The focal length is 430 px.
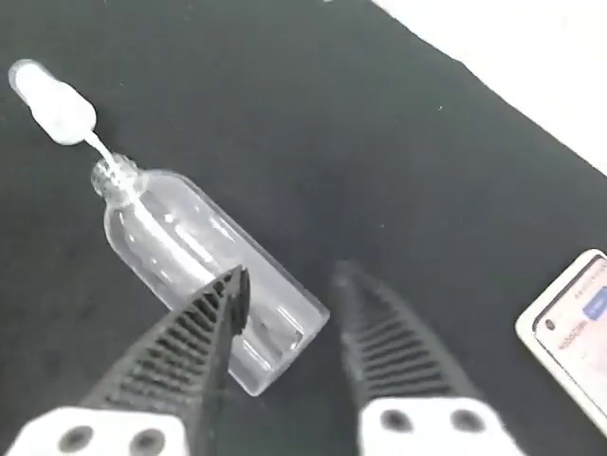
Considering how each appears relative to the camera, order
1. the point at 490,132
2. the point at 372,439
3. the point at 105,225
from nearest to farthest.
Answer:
the point at 372,439 < the point at 105,225 < the point at 490,132

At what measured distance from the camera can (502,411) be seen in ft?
0.604

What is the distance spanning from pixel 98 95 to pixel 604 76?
1.025ft

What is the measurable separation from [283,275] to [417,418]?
0.127m

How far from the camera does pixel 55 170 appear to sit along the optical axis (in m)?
0.210

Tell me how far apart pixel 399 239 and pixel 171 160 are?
12.6cm

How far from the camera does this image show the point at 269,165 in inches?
9.19

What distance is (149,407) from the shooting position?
0.083 meters

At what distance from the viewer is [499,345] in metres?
0.202

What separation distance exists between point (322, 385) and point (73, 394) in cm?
9.4

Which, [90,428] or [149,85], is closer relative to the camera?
[90,428]

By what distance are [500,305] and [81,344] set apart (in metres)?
0.190

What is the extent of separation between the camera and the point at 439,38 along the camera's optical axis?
301 mm

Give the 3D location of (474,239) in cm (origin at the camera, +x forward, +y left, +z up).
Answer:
(23.1, -9.5, -0.9)

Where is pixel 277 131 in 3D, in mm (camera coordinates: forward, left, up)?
(246, 12, 53)

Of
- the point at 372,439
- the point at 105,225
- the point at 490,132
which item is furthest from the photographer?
the point at 490,132

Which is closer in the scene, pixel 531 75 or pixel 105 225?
pixel 105 225

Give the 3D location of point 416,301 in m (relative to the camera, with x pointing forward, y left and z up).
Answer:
(0.207, -0.057, -0.037)

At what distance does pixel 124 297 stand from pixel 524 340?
18.0 cm

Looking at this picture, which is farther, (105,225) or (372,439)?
(105,225)

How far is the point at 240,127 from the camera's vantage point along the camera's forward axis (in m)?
0.244

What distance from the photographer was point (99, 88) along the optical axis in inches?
9.45

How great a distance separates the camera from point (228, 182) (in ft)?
0.734
